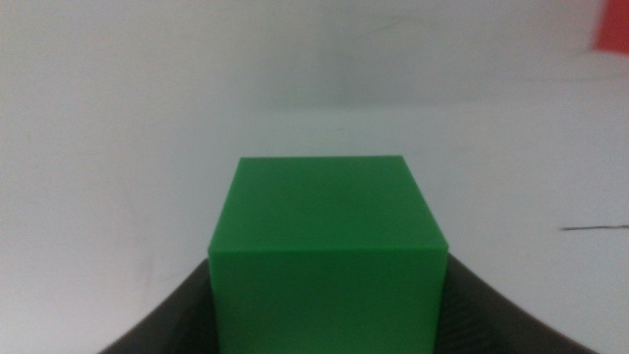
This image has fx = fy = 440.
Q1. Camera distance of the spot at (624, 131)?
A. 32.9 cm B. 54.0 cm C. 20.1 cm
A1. C. 20.1 cm

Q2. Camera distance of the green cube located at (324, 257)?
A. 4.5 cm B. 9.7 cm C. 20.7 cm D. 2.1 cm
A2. B. 9.7 cm

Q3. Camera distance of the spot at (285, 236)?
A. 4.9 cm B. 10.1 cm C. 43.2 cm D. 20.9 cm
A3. B. 10.1 cm

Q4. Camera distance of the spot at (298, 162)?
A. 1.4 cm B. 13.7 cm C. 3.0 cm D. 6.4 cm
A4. B. 13.7 cm

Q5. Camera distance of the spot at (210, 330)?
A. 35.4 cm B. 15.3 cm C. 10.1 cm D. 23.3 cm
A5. C. 10.1 cm

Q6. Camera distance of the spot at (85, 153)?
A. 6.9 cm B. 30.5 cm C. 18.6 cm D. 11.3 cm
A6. C. 18.6 cm

